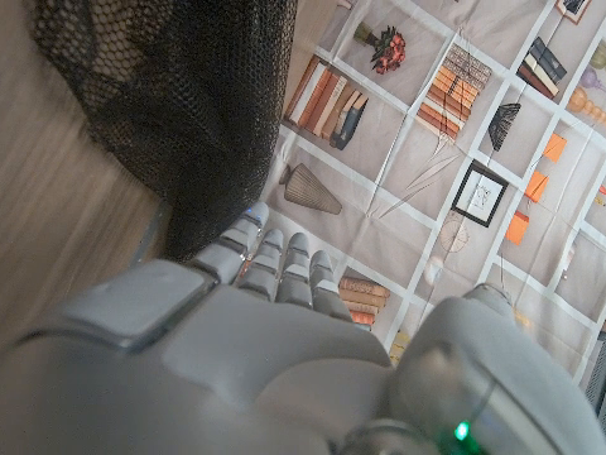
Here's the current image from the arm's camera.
[INFO] depth reading for the point at (42, 108): 15.2 cm
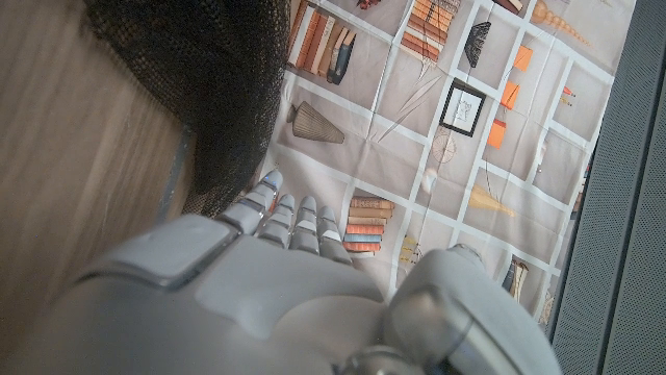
[INFO] depth reading for the point at (124, 18): 12.5 cm
